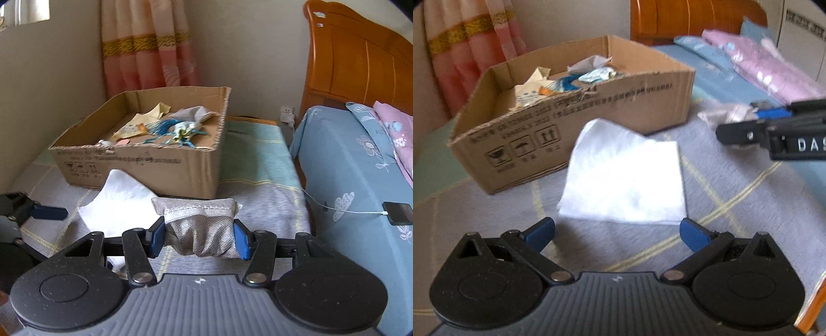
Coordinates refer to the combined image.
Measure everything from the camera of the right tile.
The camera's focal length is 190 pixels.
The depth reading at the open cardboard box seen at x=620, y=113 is 172 mm.
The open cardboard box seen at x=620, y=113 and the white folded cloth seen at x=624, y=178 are 60 mm apart.
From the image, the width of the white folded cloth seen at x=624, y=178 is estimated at 106 mm.
